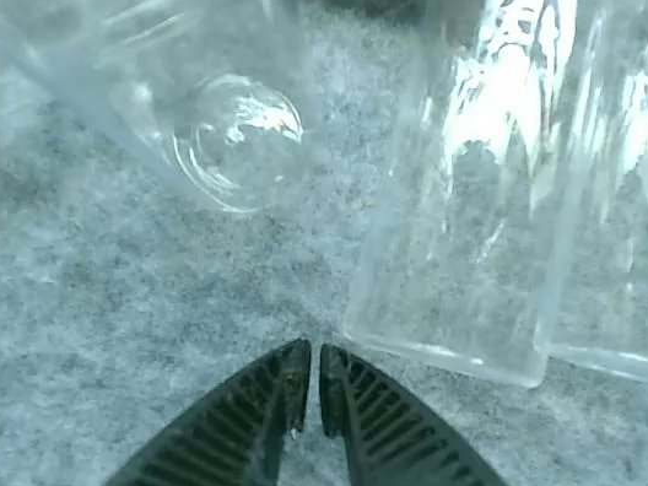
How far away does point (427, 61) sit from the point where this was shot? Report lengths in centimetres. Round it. 14 cm.
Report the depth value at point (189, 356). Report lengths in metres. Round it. 0.13 m.
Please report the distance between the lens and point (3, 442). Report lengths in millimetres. 132 mm.
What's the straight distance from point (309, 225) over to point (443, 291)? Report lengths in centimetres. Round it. 4 cm.
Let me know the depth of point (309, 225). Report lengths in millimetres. 138 mm.
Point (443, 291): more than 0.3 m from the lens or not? No.
